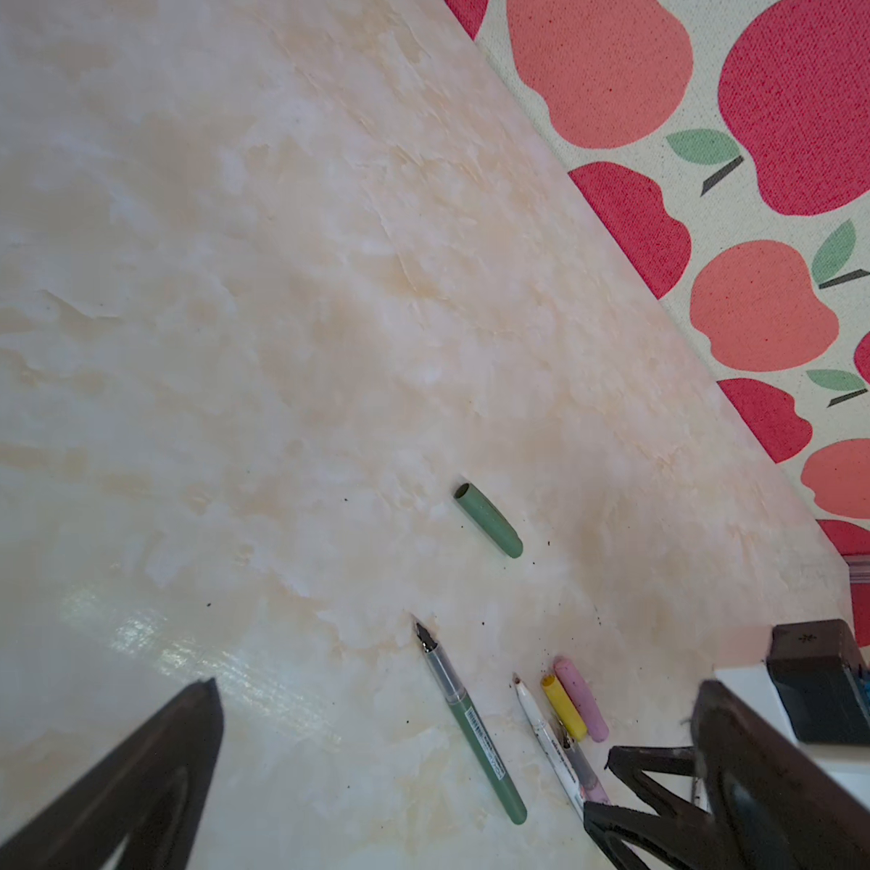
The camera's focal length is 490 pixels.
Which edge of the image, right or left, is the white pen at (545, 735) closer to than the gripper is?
right
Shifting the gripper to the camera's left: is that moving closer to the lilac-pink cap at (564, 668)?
no
